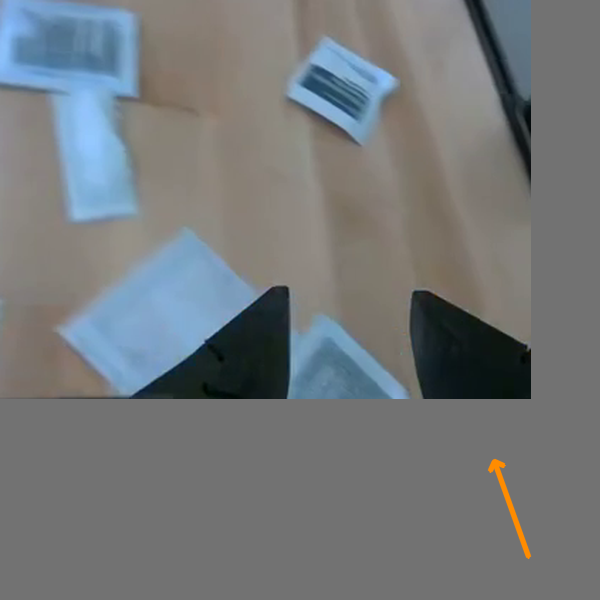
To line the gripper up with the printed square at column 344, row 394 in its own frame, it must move 6.6 centimeters down.
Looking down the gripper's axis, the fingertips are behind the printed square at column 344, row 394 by 5.0 centimeters.
